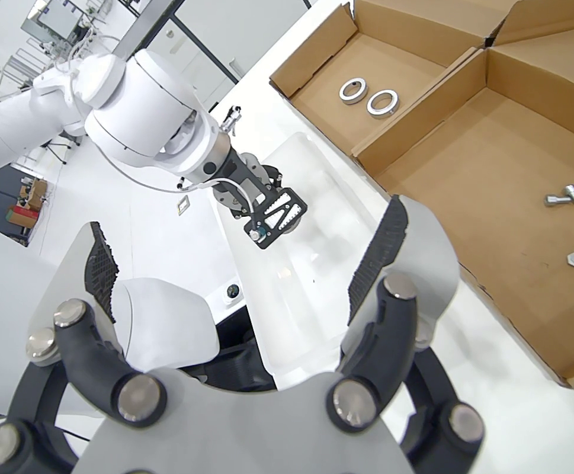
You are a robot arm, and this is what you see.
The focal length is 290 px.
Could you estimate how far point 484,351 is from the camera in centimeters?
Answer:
Maybe 32cm.
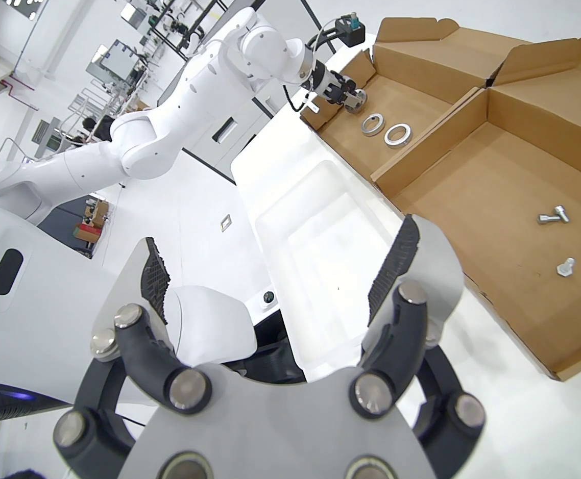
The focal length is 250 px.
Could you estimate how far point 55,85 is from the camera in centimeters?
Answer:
Maybe 467cm.
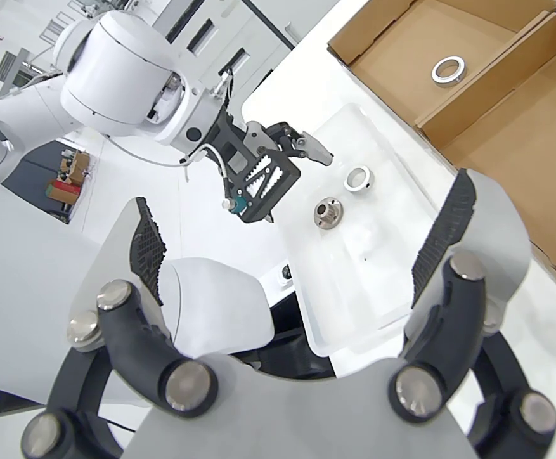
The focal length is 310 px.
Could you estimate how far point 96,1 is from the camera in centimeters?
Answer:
Maybe 507cm.
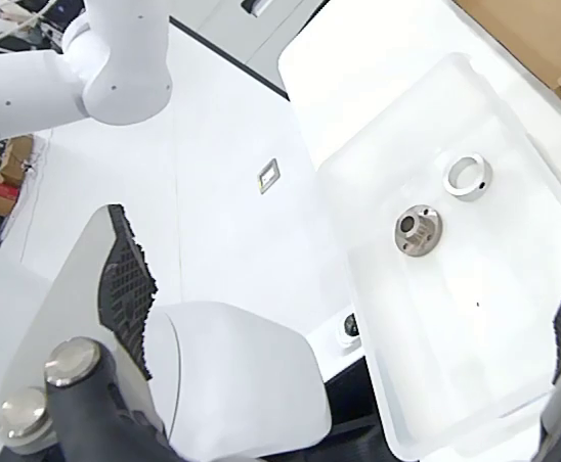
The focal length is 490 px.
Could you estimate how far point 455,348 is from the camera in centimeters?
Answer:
Maybe 44cm.
